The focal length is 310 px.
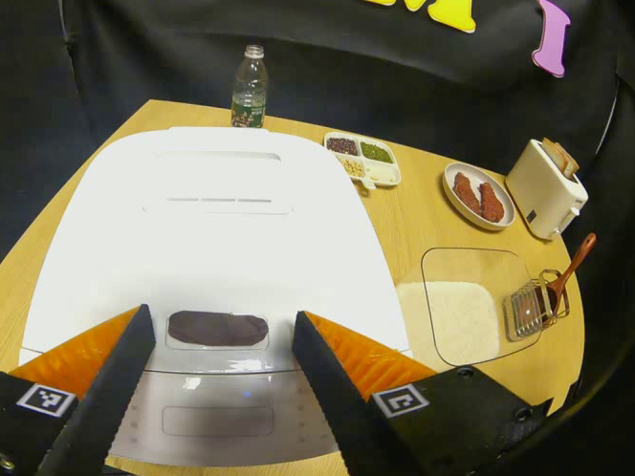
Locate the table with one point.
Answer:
[6,302]

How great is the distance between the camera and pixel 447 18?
511 millimetres

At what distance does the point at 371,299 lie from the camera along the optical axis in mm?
197

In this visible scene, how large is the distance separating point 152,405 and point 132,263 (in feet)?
0.340

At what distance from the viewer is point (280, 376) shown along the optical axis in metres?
0.155

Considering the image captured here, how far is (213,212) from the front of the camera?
21.2 cm

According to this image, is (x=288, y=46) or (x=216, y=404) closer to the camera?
(x=216, y=404)

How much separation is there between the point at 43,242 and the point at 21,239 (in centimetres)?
4.2

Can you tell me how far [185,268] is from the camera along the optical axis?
17.9cm

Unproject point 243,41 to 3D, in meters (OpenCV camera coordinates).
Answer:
(-0.137, -0.497, 0.536)

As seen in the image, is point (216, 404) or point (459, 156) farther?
point (459, 156)

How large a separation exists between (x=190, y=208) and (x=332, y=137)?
0.452 meters

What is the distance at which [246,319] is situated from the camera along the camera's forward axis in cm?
17.0

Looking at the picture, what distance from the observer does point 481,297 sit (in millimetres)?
407

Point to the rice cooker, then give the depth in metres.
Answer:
(216, 235), 0.200 metres

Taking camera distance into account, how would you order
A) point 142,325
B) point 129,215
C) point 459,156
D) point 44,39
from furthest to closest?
point 459,156 > point 44,39 > point 129,215 > point 142,325

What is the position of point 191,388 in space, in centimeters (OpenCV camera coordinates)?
(-6.0, 9.5, 13.7)

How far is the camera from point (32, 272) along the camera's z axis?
249mm

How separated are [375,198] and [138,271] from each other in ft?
1.355
